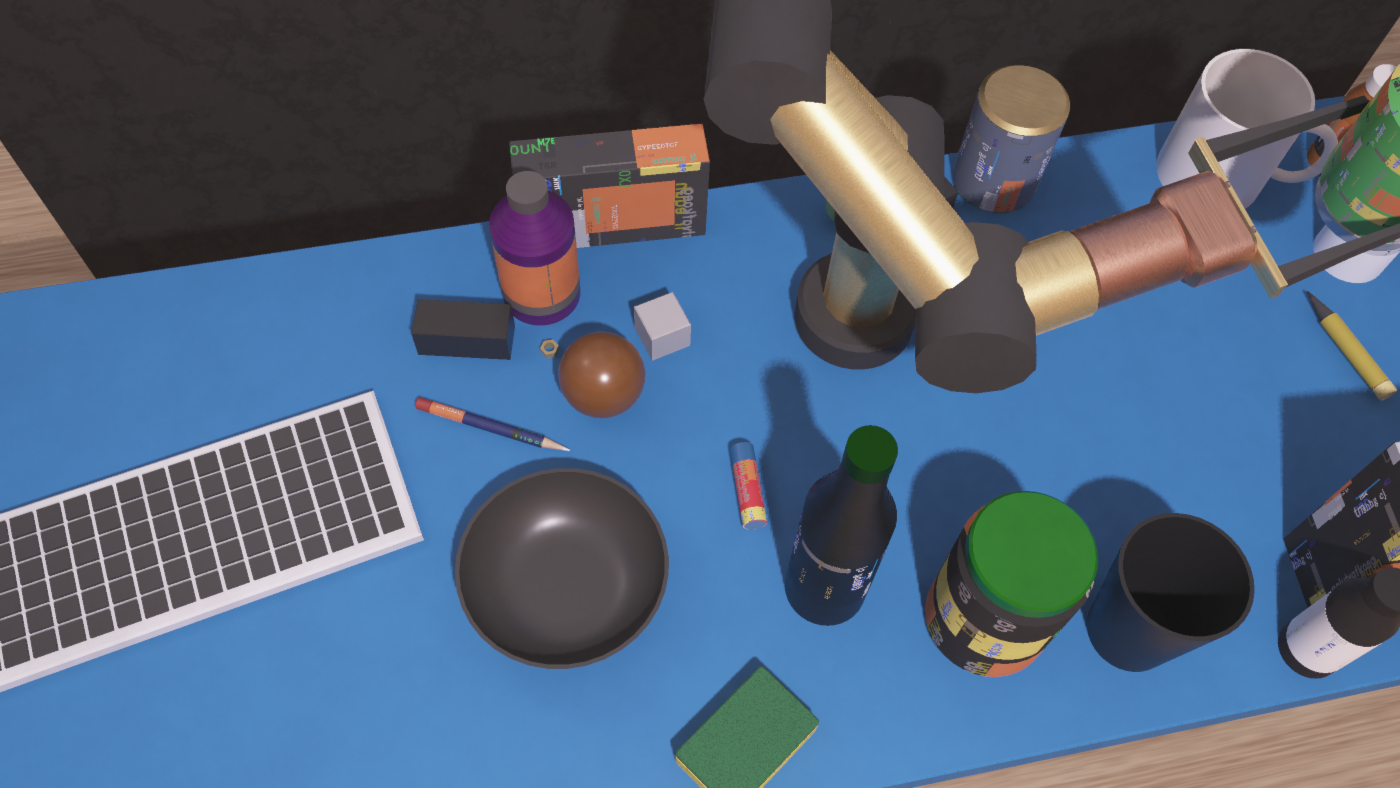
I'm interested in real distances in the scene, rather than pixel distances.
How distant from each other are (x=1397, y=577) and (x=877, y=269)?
39.8 cm

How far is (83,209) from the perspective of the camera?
1.451 metres

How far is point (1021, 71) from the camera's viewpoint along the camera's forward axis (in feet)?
3.406

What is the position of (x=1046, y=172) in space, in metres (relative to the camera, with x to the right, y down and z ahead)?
(0.307, -0.196, 1.129)

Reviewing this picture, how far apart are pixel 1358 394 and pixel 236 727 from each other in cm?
89.4

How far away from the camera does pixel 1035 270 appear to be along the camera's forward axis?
2.570ft

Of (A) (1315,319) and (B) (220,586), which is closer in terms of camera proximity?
(B) (220,586)

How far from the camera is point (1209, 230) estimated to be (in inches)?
31.28

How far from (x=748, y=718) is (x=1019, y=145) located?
0.501 meters

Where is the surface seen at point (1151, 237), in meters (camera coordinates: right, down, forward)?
(0.279, -0.097, 0.788)

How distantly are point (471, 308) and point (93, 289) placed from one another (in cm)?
31.8

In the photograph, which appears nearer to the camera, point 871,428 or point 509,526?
point 871,428

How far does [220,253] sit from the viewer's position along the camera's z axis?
156.9cm

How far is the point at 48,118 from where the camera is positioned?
1.322 m

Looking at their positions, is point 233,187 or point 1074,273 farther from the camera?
point 233,187

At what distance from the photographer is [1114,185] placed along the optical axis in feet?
3.688

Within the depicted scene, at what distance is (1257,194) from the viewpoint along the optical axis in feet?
3.629

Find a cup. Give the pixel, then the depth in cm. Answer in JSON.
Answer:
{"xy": [1171, 590], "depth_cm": 91.2}

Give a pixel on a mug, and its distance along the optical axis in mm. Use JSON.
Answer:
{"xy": [1249, 104], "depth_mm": 1107}
